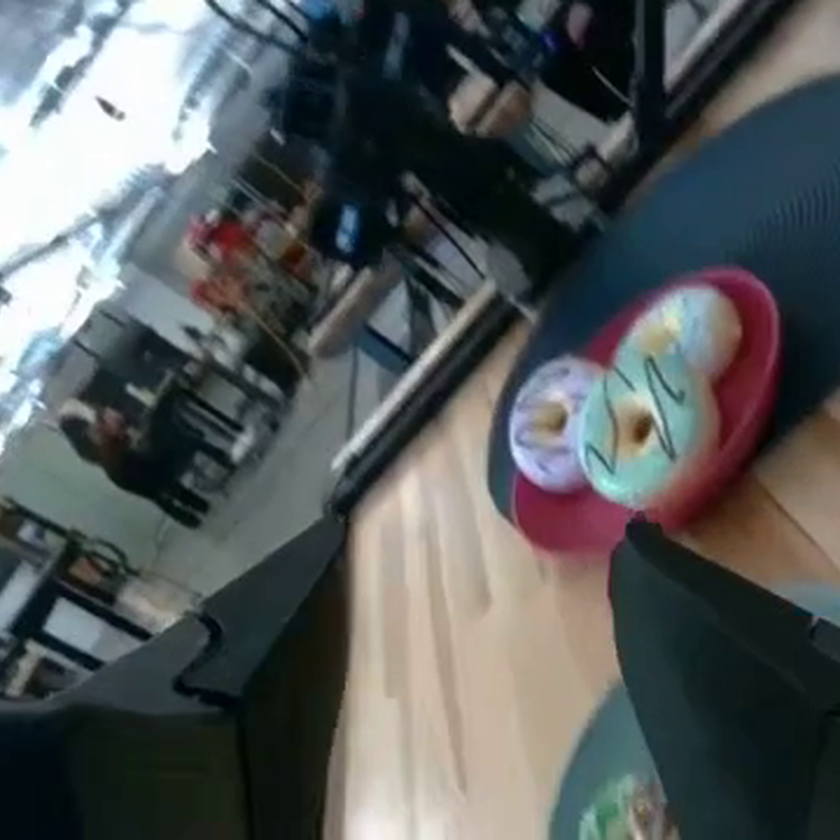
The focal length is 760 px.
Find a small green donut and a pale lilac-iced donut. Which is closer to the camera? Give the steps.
Small green donut: pixel (649, 418), depth ≈ 40.4 cm
Pale lilac-iced donut: pixel (556, 386), depth ≈ 49.0 cm
Depths: 40.4 < 49.0
Closer: small green donut
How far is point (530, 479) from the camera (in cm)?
50.2
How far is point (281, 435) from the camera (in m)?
5.084
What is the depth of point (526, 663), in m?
0.438
